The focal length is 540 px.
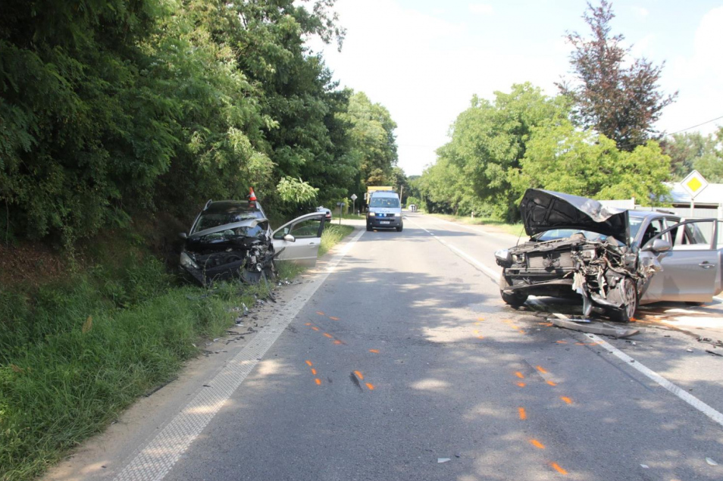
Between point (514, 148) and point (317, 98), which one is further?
point (514, 148)

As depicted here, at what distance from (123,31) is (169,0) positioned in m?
1.92

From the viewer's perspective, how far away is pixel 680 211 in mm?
21440

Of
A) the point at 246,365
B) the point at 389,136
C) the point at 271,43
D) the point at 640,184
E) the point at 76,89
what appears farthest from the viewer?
the point at 389,136

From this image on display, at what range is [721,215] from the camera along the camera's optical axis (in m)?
22.0

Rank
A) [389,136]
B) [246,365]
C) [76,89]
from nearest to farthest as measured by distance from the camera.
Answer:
[246,365] → [76,89] → [389,136]

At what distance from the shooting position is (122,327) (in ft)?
19.1

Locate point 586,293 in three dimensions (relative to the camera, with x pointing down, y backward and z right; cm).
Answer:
(72, -740, 308)

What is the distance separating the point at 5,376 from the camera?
428 cm

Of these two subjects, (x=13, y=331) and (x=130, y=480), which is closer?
(x=130, y=480)

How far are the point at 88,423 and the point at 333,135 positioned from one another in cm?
2228

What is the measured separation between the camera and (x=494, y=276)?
12.3 meters

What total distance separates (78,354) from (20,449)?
66.3 inches

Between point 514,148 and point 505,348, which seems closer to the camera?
point 505,348

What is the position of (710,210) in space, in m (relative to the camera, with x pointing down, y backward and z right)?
(-1.28, -23.51, 15.07)

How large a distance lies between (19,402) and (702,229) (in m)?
17.4

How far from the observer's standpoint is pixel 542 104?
4016cm

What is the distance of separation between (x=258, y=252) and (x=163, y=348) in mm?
4403

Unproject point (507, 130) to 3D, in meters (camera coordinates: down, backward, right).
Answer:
(-8.39, -41.15, 11.12)

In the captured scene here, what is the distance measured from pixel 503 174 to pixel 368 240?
20.4 meters

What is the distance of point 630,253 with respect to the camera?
7.33 metres

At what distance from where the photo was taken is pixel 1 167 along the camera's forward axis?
18.4 ft

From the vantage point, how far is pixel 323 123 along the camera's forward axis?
79.9 feet
